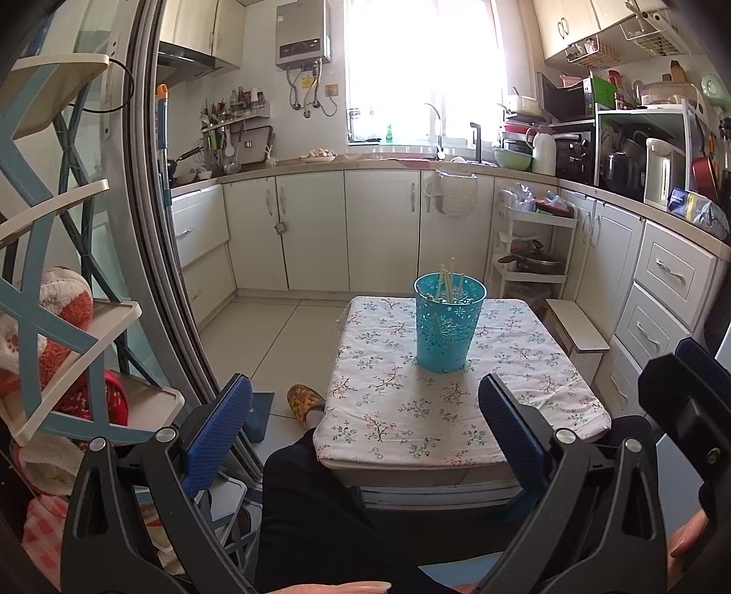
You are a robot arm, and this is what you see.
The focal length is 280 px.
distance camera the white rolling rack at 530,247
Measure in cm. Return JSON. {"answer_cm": 120.3}
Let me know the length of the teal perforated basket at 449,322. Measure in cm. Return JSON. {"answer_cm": 20.0}
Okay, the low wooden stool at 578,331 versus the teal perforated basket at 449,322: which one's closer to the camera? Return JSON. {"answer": "teal perforated basket"}
